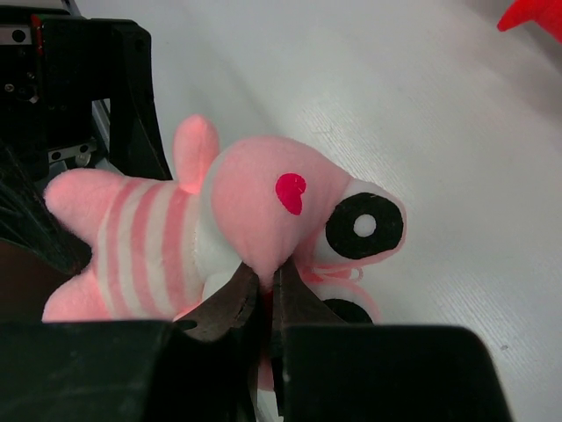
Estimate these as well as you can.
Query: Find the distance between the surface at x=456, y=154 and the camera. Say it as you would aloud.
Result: thirty-six centimetres
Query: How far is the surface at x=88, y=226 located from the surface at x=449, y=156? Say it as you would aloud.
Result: thirty-three centimetres
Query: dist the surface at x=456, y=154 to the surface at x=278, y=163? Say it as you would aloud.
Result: twenty-nine centimetres
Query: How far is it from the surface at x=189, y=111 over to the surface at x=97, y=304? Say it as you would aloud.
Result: thirty-five centimetres
